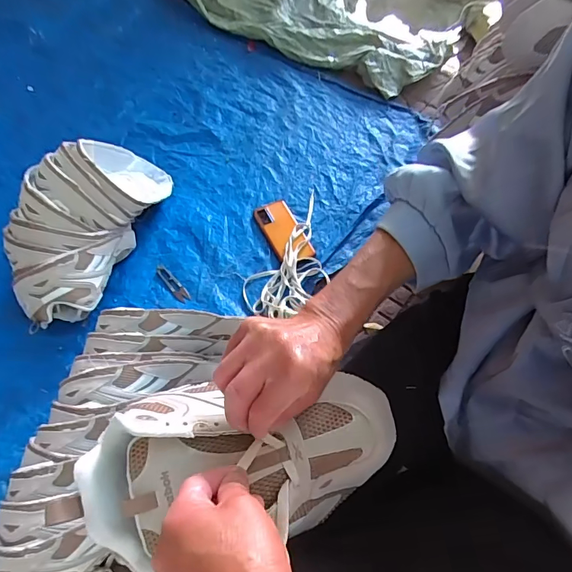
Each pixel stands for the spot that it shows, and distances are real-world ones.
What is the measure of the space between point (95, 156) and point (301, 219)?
16.91 inches

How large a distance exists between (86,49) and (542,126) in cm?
130.2

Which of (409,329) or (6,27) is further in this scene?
(6,27)

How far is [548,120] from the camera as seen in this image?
27.6cm

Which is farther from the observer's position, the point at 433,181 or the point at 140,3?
the point at 140,3

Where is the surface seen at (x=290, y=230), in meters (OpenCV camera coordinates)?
(0.011, -0.114, 0.910)

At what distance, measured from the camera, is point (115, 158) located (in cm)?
90.5

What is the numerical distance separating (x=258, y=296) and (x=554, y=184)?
24.03 inches

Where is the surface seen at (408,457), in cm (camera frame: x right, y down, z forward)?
(11.8, 16.6, 38.2)

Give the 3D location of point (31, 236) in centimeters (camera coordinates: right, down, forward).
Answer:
(-42.4, -7.9, 72.1)

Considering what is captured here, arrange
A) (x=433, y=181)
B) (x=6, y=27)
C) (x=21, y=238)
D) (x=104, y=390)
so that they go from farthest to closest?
(x=6, y=27)
(x=21, y=238)
(x=104, y=390)
(x=433, y=181)

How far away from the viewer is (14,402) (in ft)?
2.367

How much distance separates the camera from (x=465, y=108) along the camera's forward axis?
0.631m

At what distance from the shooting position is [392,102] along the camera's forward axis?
1103 mm

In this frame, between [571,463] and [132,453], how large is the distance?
0.329m

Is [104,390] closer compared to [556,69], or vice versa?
[556,69]

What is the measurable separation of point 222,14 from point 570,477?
137.9 cm

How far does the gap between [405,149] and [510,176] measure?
769 mm

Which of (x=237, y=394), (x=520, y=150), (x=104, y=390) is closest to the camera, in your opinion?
(x=237, y=394)

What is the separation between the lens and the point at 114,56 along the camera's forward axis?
1.187m

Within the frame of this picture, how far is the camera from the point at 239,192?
974 mm

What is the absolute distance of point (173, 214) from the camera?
929 millimetres

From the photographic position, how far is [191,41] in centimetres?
119.4
